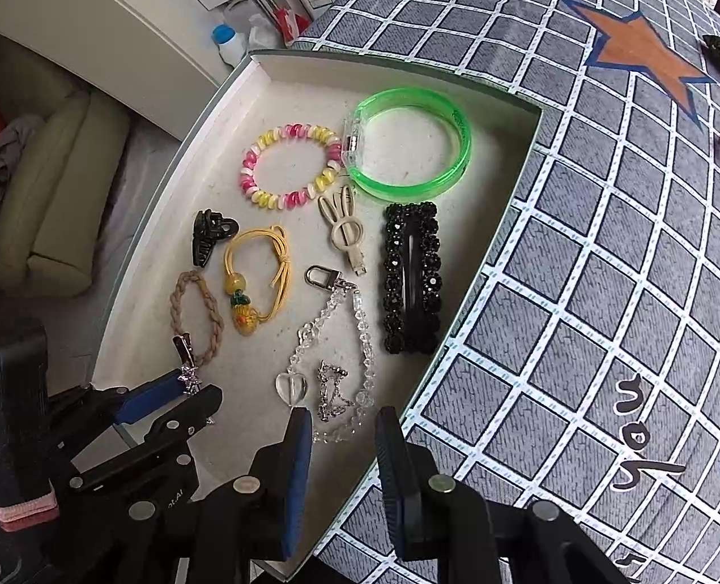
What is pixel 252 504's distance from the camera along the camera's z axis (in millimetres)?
66

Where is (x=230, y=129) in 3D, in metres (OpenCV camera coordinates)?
(-0.097, -0.128, 0.236)

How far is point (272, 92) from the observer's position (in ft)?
0.77

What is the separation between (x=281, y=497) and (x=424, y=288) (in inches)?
4.91

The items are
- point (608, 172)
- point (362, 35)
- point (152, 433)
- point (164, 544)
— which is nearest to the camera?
point (164, 544)

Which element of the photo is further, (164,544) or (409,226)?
(409,226)

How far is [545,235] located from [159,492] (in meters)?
0.22

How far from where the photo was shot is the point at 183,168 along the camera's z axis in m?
0.22

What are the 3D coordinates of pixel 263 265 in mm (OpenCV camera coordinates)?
(-59, -17, 206)

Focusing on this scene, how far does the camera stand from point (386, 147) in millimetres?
198

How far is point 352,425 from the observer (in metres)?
0.18

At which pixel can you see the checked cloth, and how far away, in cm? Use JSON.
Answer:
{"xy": [604, 296], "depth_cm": 15.6}

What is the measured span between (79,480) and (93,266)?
133.7 cm

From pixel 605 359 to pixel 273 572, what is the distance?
215 mm

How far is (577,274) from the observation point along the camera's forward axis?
162 millimetres

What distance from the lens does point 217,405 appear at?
19.3 centimetres

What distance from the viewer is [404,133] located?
0.20m

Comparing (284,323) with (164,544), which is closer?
(164,544)
